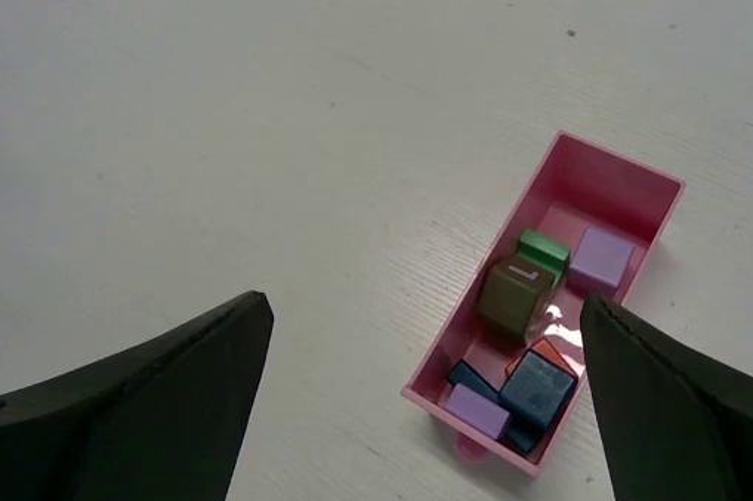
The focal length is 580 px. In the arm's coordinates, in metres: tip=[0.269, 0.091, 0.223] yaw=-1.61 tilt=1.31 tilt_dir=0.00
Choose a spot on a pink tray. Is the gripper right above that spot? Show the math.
Pink tray: at (605, 183)
Going straight down, the gripper lands at: (476, 400)
Offset right in the image ≈ 0.075 m
Offset up in the image ≈ 0.126 m
Image right, in the arm's axes = (cos(yaw), sin(yaw)) = (cos(-1.61), sin(-1.61)) = (-0.039, -0.999)
Image up, in the arm's axes = (-sin(yaw), cos(yaw)) = (0.999, -0.039)
Move = offset right · image right + offset up · image up = 0.075 · (-0.039, -0.999) + 0.126 · (0.999, -0.039) = (0.123, -0.080) m
Goal = tip + move = (0.269, 0.091) + (0.123, -0.080) = (0.392, 0.011) m
Length of the move = √(0.123² + (-0.080)²) = 0.147 m
Lined up (within 0.02 m)? 0.147 ≥ 0.02, so no
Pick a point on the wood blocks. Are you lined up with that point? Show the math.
Wood blocks: at (527, 324)
Going straight down, the gripper lands at: (476, 400)
Offset right in the image ≈ 0.025 m
Offset up in the image ≈ 0.041 m
Image right, in the arm's axes = (cos(yaw), sin(yaw)) = (cos(-1.61), sin(-1.61)) = (-0.039, -0.999)
Image up, in the arm's axes = (-sin(yaw), cos(yaw)) = (0.999, -0.039)
Move = offset right · image right + offset up · image up = 0.025 · (-0.039, -0.999) + 0.041 · (0.999, -0.039) = (0.040, -0.027) m
Goal = tip + move = (0.269, 0.091) + (0.040, -0.027) = (0.309, 0.064) m
Length of the move = √(0.040² + (-0.027)²) = 0.048 m
Lined up (within 0.02 m)? 0.048 ≥ 0.02, so no
